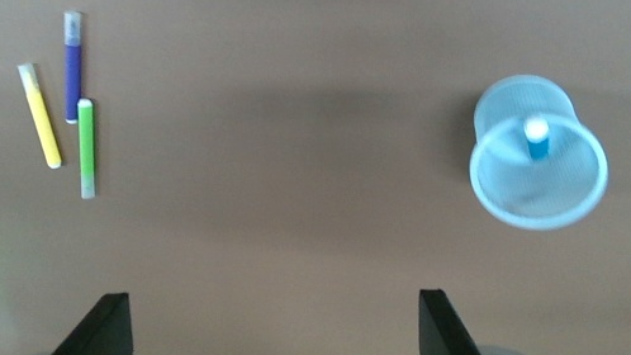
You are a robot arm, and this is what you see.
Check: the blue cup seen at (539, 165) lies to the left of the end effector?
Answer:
nope
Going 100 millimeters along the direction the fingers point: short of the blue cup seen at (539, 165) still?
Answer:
yep
